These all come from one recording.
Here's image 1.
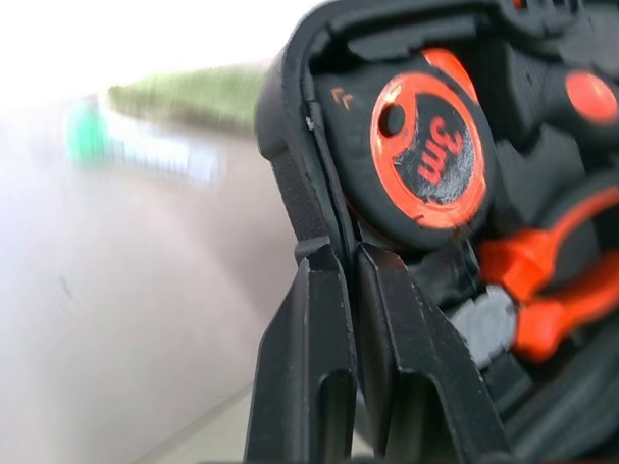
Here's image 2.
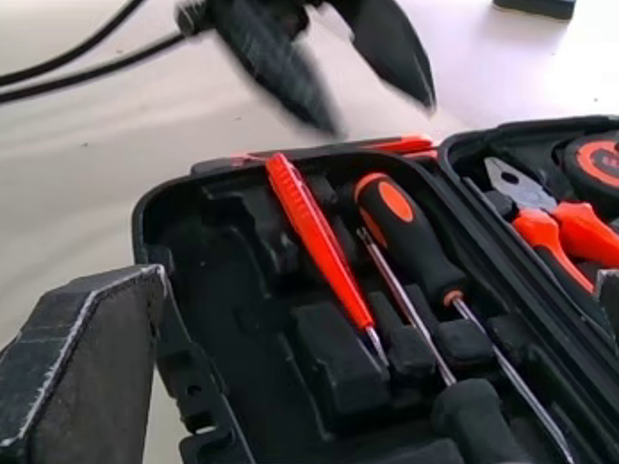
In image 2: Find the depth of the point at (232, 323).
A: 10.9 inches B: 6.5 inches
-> A
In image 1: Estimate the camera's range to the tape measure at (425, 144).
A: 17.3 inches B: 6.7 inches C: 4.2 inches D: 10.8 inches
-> C
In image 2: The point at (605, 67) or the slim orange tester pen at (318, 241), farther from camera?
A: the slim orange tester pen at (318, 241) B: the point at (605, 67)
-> B
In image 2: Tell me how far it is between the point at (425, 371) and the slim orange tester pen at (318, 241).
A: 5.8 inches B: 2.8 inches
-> B
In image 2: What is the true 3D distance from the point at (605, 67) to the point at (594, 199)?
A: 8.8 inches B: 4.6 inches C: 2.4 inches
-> A
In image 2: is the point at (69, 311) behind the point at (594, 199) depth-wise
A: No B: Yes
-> A
